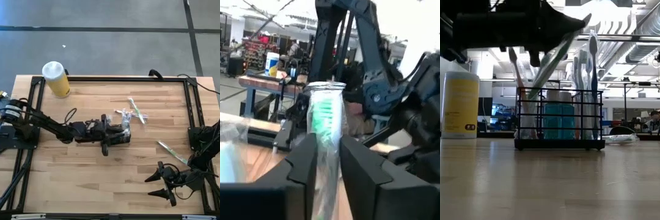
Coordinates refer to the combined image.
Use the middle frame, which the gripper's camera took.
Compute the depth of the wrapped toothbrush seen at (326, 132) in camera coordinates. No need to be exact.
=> 0.10 m
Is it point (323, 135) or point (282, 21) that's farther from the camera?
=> point (282, 21)
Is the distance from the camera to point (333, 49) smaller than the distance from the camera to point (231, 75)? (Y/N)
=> Y
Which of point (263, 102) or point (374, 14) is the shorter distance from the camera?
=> point (374, 14)
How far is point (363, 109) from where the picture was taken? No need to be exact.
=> 0.41 m
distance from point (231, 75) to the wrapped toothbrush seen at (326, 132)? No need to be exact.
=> 5.44 m
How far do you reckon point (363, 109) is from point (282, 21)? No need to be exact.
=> 4.54 m
